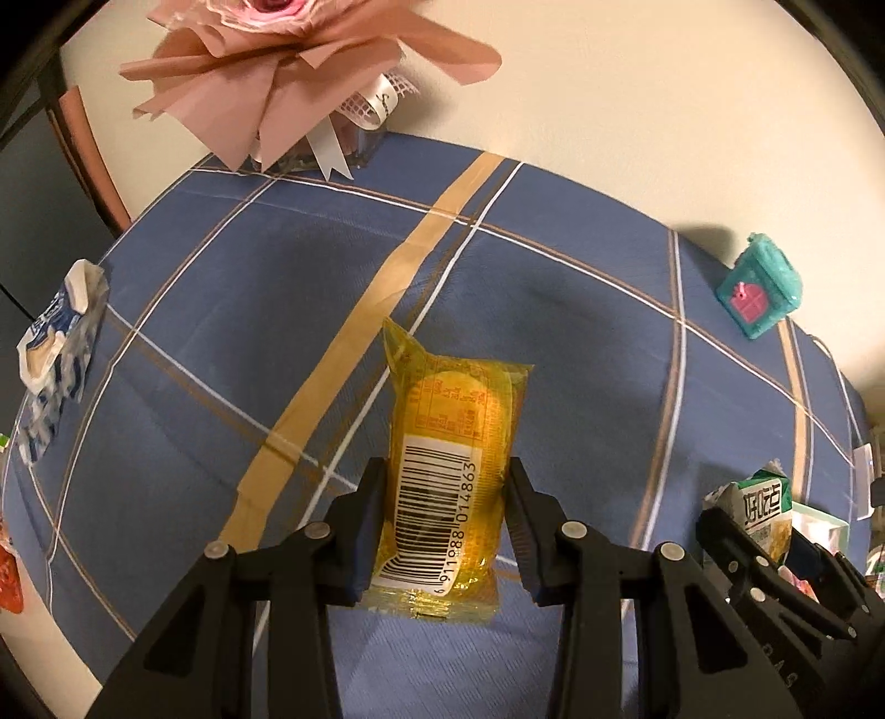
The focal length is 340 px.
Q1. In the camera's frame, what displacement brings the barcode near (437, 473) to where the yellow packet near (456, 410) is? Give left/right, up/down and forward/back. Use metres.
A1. 0.005 meters to the right; 0.018 meters up; 0.004 meters forward.

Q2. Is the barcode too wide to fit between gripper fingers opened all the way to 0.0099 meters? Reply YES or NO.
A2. YES.

